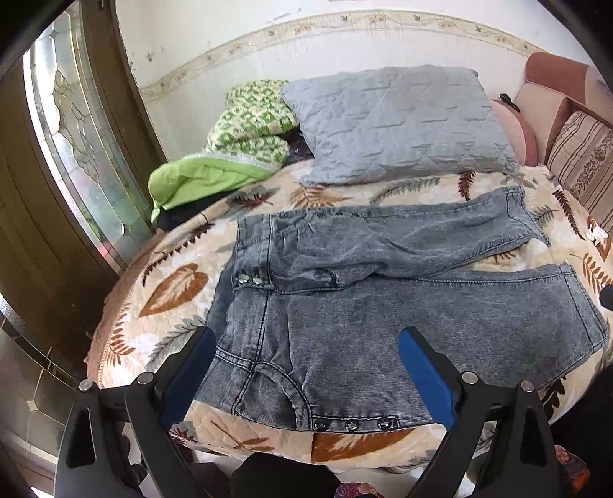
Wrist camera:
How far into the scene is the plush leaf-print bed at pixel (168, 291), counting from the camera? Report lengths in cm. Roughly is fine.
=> 39
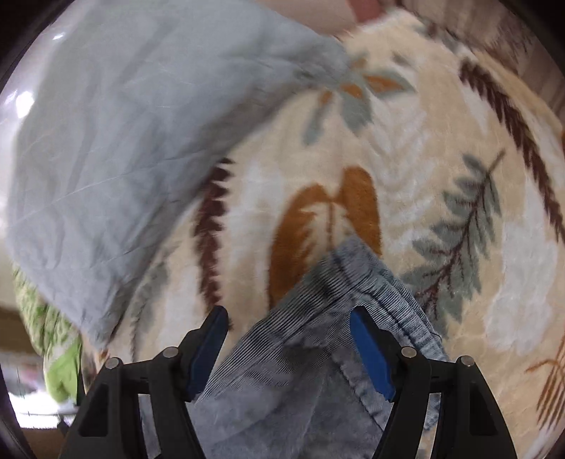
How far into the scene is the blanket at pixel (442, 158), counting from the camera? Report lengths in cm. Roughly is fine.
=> 14
